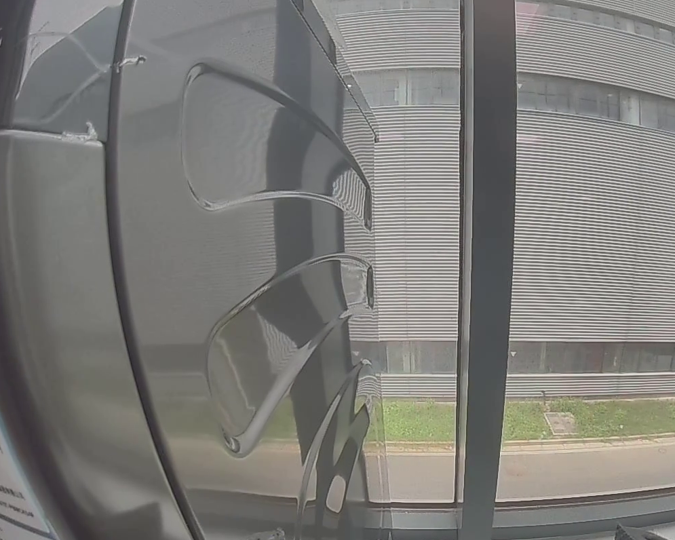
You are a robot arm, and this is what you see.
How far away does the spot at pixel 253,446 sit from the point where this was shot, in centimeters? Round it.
About 12 centimeters.

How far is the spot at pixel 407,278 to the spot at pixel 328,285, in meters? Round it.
About 0.45 meters.

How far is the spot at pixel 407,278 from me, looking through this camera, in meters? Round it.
About 0.67 meters.

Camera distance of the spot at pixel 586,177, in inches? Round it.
About 23 inches.

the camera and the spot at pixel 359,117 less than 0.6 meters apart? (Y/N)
Y.

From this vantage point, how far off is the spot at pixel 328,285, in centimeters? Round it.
About 24 centimeters.

